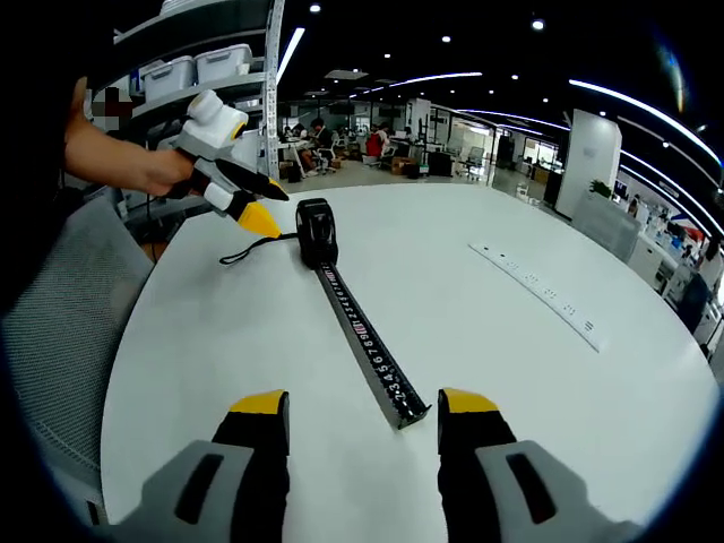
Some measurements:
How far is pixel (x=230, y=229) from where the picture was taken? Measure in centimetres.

Pixel (x=230, y=229) has a depth from the camera of 44.0 cm.

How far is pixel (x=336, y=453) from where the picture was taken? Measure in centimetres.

Pixel (x=336, y=453) has a depth from the camera of 13.5 cm.

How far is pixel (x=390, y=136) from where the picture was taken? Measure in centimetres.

Pixel (x=390, y=136) has a depth from the camera of 492.0 cm.

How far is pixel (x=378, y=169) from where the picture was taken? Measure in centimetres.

Pixel (x=378, y=169) has a depth from the camera of 481.8 cm.

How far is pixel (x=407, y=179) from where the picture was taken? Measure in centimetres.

Pixel (x=407, y=179) has a depth from the camera of 416.5 cm.

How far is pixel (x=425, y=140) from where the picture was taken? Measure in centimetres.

Pixel (x=425, y=140) has a depth from the camera of 449.1 cm.

